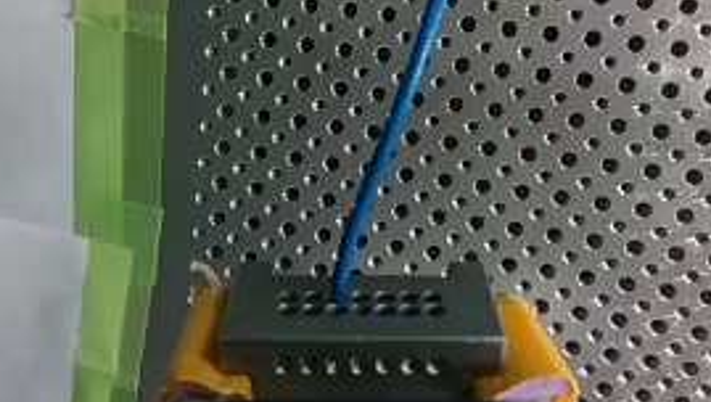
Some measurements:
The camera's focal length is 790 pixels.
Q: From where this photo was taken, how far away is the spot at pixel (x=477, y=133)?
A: 40.7 cm
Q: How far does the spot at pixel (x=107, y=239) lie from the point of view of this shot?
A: 45.2 cm
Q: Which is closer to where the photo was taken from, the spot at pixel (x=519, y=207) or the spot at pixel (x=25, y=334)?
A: The spot at pixel (x=519, y=207)
